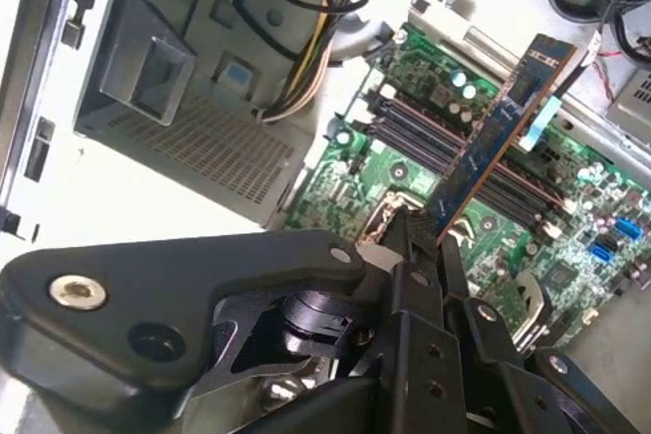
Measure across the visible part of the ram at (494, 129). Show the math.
True span ~ 6.0 cm
Opposite edges: (430, 215), (561, 40)
Apparent span = sqrt((561 - 430)**2 + (215 - 40)**2) = 219 px
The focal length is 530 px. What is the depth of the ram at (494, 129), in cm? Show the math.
Distance from the camera = focal length * true span / apparent span = 530 * 6.0 / 219 = 14.5 cm
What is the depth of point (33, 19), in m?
0.172
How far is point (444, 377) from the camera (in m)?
0.087
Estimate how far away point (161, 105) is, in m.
0.201
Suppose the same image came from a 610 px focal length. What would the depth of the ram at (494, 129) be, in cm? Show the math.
Distance from the camera = focal length * true span / apparent span = 610 * 6.0 / 219 = 16.7 cm
